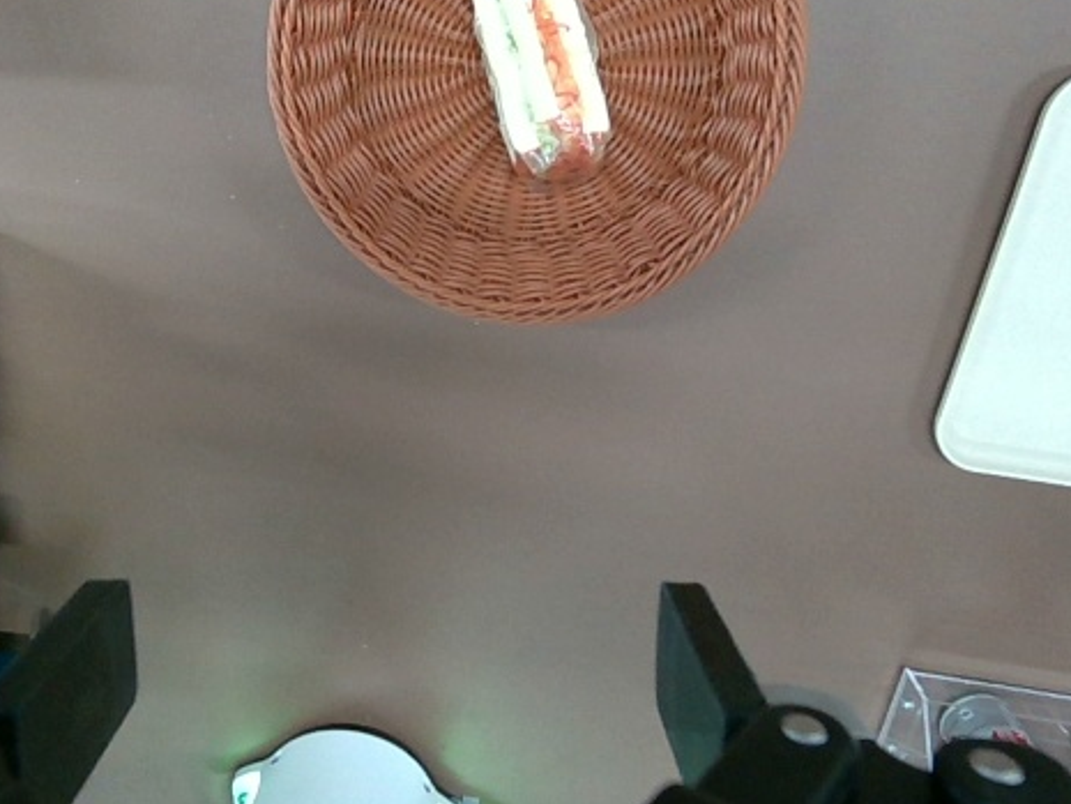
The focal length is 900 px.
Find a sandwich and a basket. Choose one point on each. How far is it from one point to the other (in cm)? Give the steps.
Sandwich: at (535, 44), depth ≈ 44.1 cm
Basket: at (395, 185), depth ≈ 55.3 cm
Gap across the image ≈ 9.5 cm
Depth gap = 55.3 - 44.1 = 11.2 cm
Straight-line distance = √(gap across the image² + depth gap²) = √(9.5² + 11.2²) = 14.7 cm
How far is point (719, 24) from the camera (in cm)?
51.2
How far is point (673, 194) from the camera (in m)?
0.535
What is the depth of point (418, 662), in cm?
68.1
